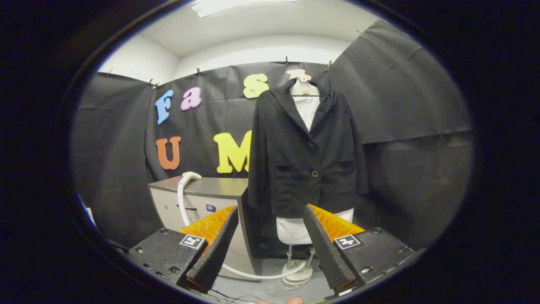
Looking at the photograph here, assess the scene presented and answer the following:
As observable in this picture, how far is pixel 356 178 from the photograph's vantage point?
0.41 metres

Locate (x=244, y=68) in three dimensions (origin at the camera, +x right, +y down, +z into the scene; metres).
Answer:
(-0.214, -0.702, 0.771)

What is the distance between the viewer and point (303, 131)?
440 millimetres

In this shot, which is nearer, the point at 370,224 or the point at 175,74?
the point at 370,224

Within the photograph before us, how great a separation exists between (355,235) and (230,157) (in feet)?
2.64

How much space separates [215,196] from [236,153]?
0.42 m

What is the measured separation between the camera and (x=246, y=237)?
434mm

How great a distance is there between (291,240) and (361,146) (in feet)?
1.70

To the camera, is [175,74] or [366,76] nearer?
[366,76]

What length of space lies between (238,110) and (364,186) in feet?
2.67

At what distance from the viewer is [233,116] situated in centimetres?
79.1

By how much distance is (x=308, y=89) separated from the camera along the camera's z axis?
0.49 meters

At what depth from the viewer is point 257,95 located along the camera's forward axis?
2.612 feet

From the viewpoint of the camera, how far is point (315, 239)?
0.09 m

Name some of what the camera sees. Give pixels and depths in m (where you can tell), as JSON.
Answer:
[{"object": "mannequin stand", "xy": [297, 274]}, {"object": "white mannequin", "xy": [304, 90], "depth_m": 0.490}, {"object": "grey table", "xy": [219, 187], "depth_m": 0.507}]

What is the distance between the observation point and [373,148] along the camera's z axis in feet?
1.68

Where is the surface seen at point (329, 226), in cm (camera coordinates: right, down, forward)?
(4.7, 7.1, 9.1)
